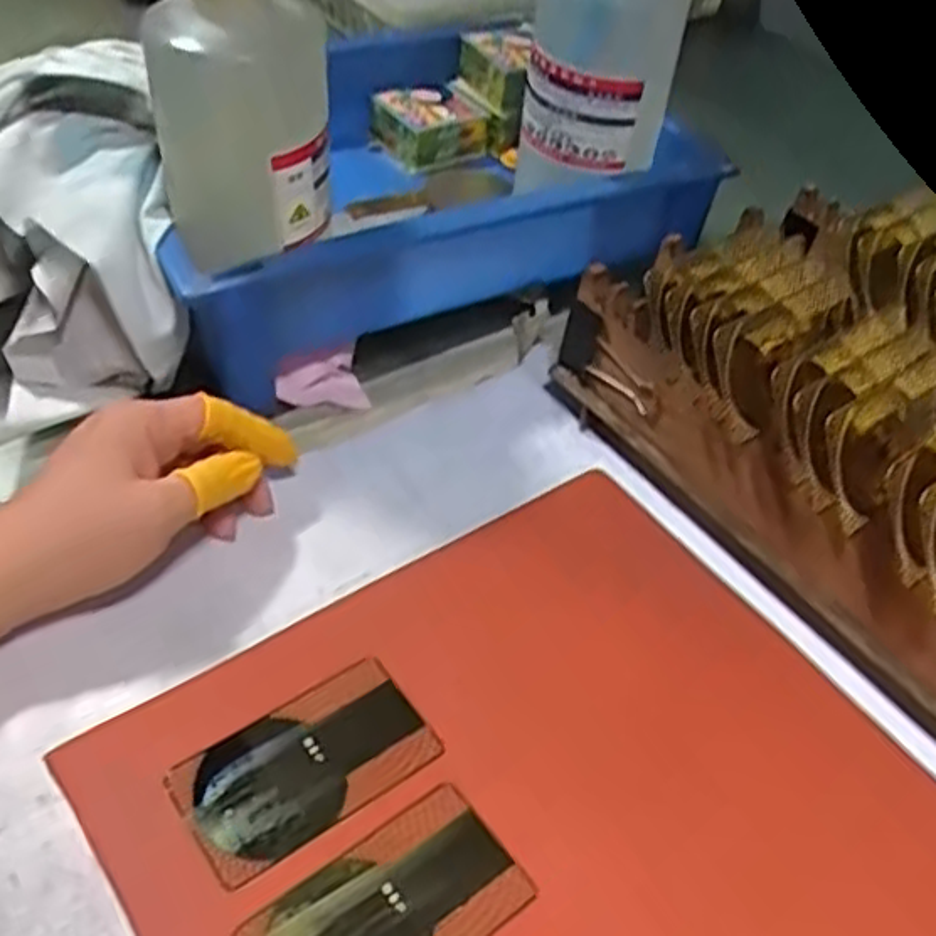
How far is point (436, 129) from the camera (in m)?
0.559
